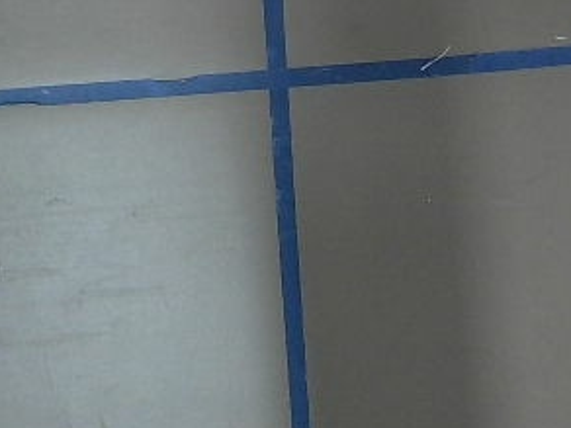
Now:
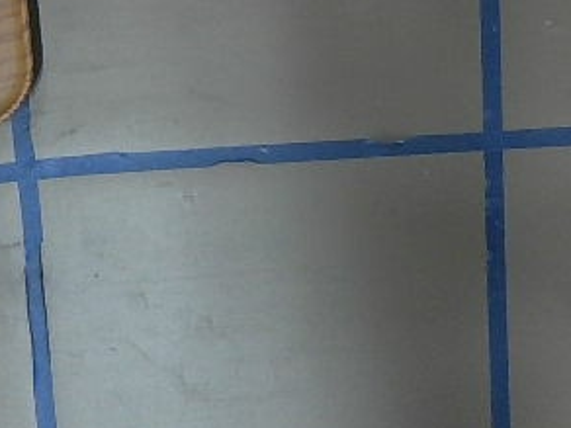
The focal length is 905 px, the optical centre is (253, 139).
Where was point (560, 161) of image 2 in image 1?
[346, 98]
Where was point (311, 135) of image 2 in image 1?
[93, 76]
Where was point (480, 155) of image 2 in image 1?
[264, 93]
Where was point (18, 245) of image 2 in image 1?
out of view
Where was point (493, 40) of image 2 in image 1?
out of view
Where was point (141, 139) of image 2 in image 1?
out of view
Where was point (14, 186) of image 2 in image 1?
out of view
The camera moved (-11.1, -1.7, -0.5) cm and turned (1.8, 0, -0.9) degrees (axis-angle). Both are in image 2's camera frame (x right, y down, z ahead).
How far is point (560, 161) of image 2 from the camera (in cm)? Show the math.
In image 1: (346, 98)
Lens distortion: small
Corrected for the turn = (346, 98) rotated by (-1.8, 0, 0.9) degrees = (346, 128)
Shift in x = 346 - 560 = -214 px
Pixels from centre = 346 - 253 = 93 px
Depth = (focal length * move right - pixels from centre * move ahead) / shift = (905 * (-11.1) - 93 * (-0.5)) / (-214) = (-10045.5 - (-46.5)) / (-214) = -9999 / (-214) = 46.7 cm
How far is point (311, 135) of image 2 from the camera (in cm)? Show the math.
In image 1: (93, 76)
Lens distortion: small
Corrected for the turn = (93, 76) rotated by (-1.8, 0, 0.9) degrees = (94, 102)
Shift in x = 94 - 311 = -217 px
Pixels from centre = 94 - 253 = -159 px
Depth = (focal length * move right - pixels from centre * move ahead) / shift = (905 * (-11.1) - (-159) * (-0.5)) / (-217) = (-10045.5 - 79.5) / (-217) = -10125 / (-217) = 46.7 cm
